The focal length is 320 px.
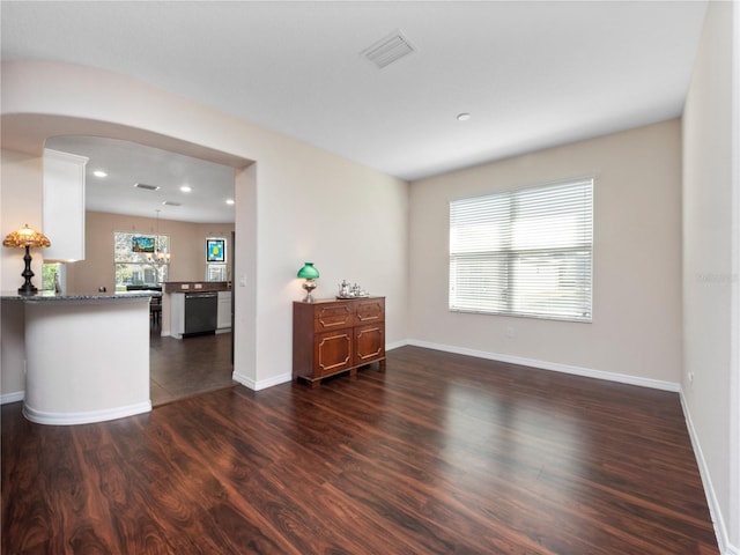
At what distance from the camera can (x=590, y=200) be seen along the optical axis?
390 centimetres

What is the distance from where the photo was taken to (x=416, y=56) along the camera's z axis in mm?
2402

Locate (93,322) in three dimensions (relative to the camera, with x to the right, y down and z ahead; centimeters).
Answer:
(-230, 37, 270)

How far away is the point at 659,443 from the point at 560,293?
6.67 ft

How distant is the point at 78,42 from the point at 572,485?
4337mm

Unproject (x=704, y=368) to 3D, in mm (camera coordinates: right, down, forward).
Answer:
(2044, 554, 1984)

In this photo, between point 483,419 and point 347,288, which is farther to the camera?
point 347,288

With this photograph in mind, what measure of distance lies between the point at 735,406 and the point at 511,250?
3.34 meters

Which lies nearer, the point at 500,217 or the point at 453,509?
the point at 453,509

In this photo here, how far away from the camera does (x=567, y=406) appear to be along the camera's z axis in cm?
304

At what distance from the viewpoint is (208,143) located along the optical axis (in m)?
3.12

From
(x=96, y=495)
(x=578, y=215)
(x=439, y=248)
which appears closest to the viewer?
(x=96, y=495)

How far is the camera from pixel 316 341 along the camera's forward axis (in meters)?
3.63

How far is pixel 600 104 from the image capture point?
3.09 meters

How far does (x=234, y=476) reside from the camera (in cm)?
199

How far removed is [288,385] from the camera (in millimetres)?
3645

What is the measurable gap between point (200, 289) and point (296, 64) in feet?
17.5

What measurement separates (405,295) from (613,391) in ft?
10.1

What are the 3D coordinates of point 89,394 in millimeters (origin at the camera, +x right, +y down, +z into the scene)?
(-2319, 971, 2688)

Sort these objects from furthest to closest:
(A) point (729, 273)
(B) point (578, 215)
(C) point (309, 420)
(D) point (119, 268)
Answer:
(D) point (119, 268)
(B) point (578, 215)
(C) point (309, 420)
(A) point (729, 273)

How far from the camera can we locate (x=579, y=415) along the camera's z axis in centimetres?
285

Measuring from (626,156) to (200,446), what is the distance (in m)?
5.01

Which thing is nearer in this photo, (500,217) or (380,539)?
(380,539)
